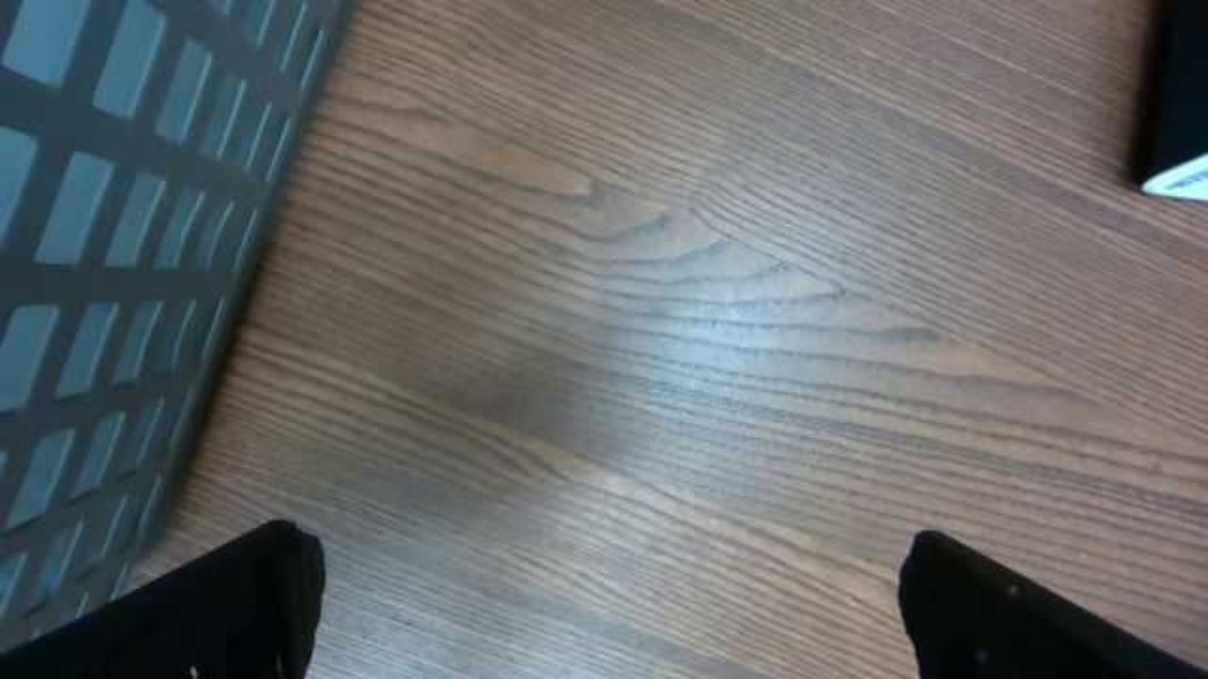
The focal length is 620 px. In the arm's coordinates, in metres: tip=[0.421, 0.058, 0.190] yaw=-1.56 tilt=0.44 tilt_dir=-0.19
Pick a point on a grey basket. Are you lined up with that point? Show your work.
Grey basket: pixel (161, 87)
Spot straight below the gripper: (566, 400)
Gap right in the image ≈ -0.104 m
Gap up in the image ≈ 0.094 m
Image right, in the arm's axes = (cos(yaw), sin(yaw)) = (cos(-1.56), sin(-1.56)) = (0.011, -1.000)
Image up, in the arm's axes = (-sin(yaw), cos(yaw)) = (1.000, 0.011)
Move = gap right × image right + gap up × image up = -0.104 × (0.011, -1.000) + 0.094 × (1.000, 0.011) = (0.093, 0.105) m
New position = tip + move = (0.421, 0.058) + (0.093, 0.105) = (0.514, 0.163) m
Length of the move = √(0.093² + 0.105²) = 0.140 m
Lined up (within 0.02 m)? 0.140 ≥ 0.02, so no
